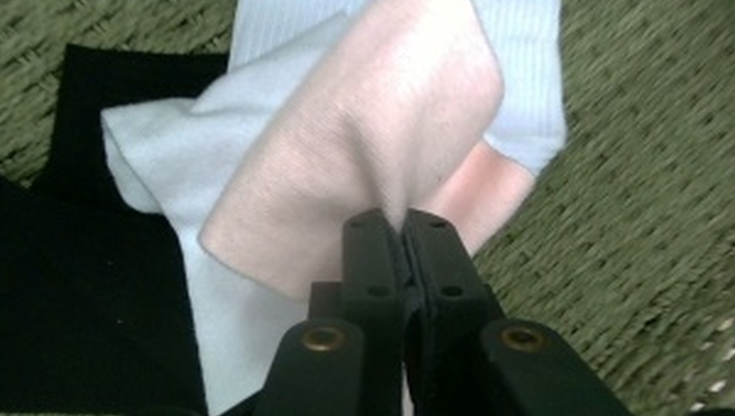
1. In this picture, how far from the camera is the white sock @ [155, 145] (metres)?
0.151 m.
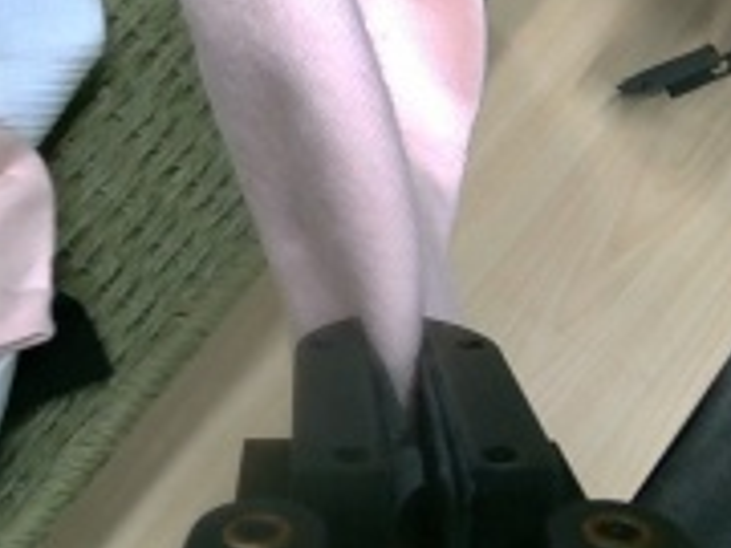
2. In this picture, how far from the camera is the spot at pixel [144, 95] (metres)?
0.316 m.
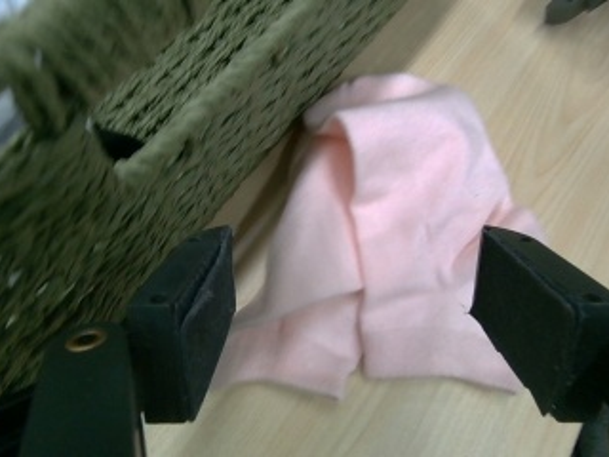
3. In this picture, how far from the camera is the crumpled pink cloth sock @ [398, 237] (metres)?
0.182 m.
